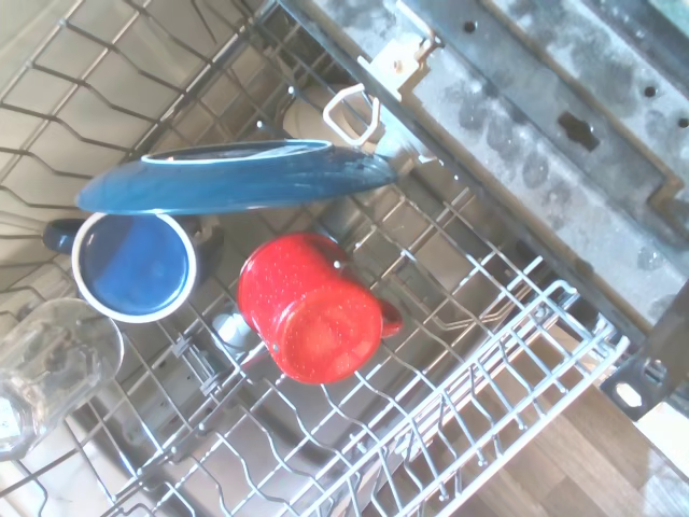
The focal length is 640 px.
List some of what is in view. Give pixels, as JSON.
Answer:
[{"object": "dark blue plate", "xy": [237, 178]}, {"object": "glass", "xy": [43, 361]}, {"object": "blue mug", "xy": [135, 264]}, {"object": "red mug", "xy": [312, 312]}]

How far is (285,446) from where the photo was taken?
0.424 meters

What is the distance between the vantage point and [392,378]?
0.407 m

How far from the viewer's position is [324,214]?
15.65 inches

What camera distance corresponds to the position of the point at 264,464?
0.426 m

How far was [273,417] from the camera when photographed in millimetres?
425
